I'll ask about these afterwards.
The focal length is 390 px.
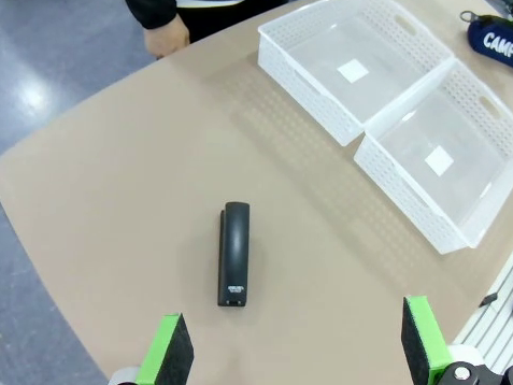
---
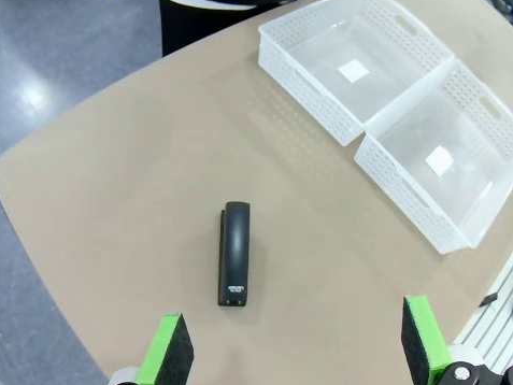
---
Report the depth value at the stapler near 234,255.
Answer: 42.1 centimeters
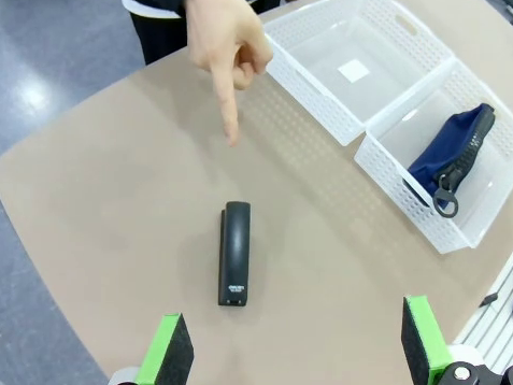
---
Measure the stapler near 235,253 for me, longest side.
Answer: 11.6 centimeters
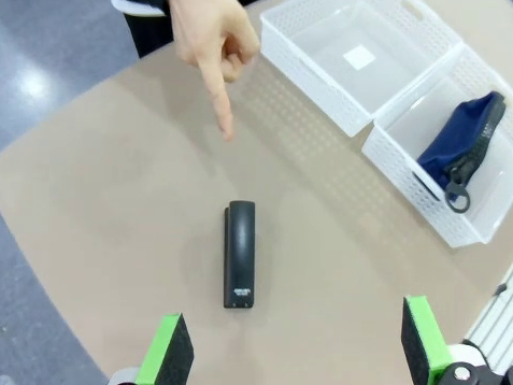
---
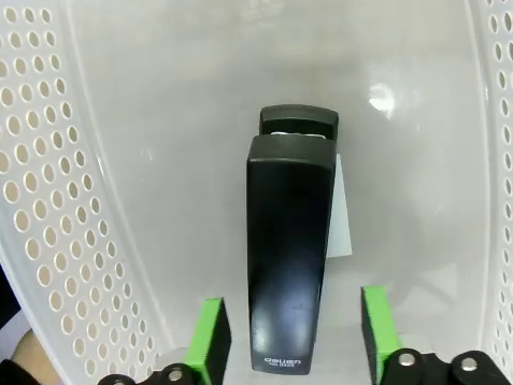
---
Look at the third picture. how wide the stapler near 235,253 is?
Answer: 3.3 centimeters
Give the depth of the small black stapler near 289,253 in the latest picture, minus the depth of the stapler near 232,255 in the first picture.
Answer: -28.3 centimeters
